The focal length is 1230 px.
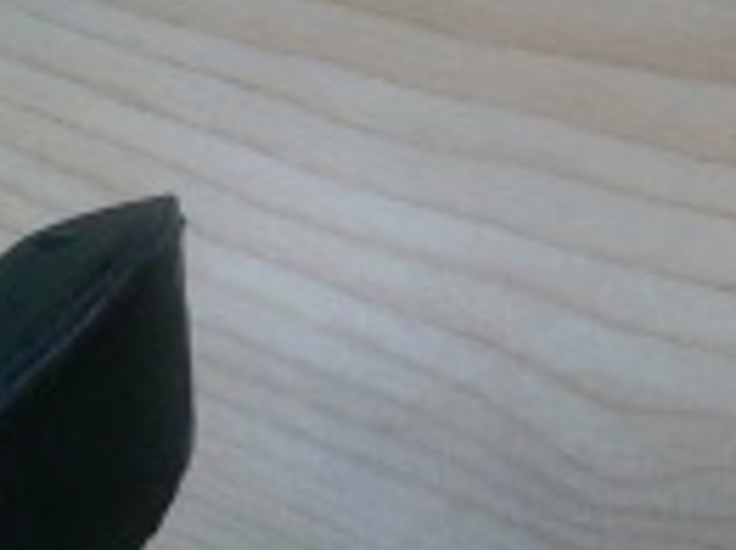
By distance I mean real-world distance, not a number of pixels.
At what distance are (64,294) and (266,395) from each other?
0.200 feet

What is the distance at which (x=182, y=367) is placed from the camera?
101mm

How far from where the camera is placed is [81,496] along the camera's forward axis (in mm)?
82

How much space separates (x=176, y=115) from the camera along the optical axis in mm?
173

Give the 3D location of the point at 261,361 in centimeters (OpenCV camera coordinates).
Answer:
(-1.2, 1.0, 14.5)

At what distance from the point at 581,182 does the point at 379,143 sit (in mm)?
28

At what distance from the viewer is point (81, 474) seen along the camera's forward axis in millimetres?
82

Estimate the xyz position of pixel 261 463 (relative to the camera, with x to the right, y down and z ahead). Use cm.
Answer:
(-1.1, 2.0, 13.7)

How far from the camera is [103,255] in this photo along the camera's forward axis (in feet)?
0.296

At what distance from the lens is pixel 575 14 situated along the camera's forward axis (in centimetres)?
17.3

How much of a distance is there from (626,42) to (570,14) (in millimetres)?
10

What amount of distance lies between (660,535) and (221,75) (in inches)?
3.63

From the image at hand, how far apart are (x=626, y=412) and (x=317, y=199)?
5.0 cm

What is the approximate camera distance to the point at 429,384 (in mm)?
139

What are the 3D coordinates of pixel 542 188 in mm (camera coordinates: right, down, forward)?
(23, -11, 154)

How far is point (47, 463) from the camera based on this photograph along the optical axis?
0.253ft

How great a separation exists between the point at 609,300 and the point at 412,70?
1.92 inches

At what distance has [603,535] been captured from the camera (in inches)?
4.89
